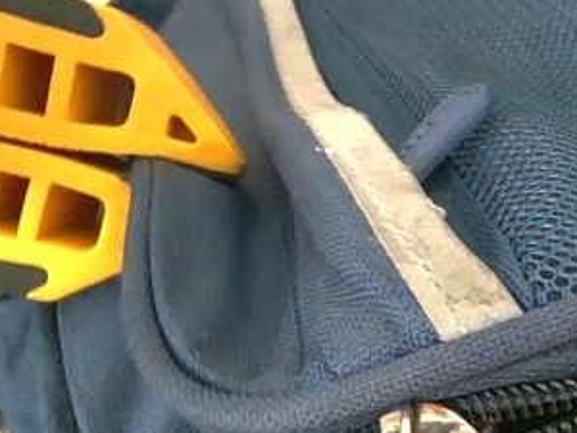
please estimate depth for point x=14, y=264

Approximately 13.8 cm

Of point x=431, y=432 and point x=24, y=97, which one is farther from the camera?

Point x=24, y=97

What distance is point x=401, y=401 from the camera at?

Approximately 8.9 cm

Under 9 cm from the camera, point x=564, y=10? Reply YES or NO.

NO

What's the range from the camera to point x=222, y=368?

Approximately 10.5 cm

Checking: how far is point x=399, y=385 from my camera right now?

Approximately 8.8 cm

